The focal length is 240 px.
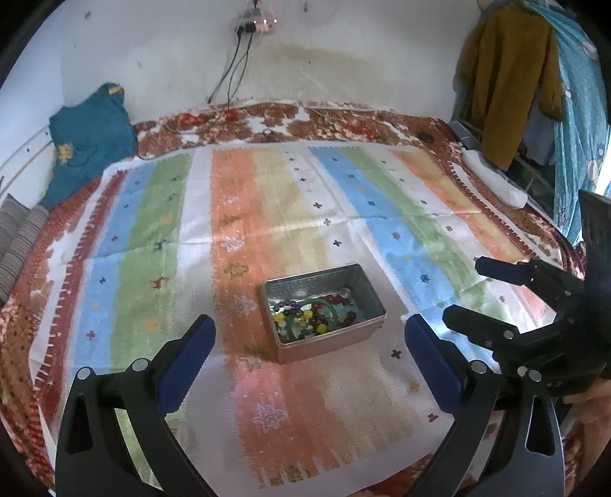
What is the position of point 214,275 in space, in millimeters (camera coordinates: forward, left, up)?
(358, 155, -37)

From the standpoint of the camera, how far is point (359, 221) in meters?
0.49

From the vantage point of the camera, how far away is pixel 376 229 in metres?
0.48

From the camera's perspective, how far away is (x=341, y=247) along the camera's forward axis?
1.440ft

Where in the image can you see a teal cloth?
(88, 140)

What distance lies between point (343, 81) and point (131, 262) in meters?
1.09

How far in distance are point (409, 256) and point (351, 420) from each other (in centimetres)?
33.0

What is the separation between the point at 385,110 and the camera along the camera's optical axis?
1.02 m

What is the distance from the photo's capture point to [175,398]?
0.07 m

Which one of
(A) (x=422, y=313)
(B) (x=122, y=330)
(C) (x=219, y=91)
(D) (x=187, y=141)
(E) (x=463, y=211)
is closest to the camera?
(B) (x=122, y=330)

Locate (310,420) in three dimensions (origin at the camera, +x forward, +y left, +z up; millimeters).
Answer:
(227, -1, -199)

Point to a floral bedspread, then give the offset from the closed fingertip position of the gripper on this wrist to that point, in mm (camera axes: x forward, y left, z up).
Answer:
(268, 122), offset (680, 162, 541)

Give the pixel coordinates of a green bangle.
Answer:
(325, 306)

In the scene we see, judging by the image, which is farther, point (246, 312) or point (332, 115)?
point (332, 115)

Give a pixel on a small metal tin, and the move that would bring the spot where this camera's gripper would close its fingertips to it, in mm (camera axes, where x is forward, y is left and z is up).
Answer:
(362,285), offset (194, -75, -12)

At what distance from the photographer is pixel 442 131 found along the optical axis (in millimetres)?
964

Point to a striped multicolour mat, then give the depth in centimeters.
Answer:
(305, 213), 48.8 centimeters

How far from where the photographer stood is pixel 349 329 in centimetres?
26.2

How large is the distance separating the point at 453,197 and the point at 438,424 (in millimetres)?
697

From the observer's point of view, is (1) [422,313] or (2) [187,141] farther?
(2) [187,141]

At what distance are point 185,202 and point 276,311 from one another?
337mm

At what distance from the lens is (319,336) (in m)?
0.25
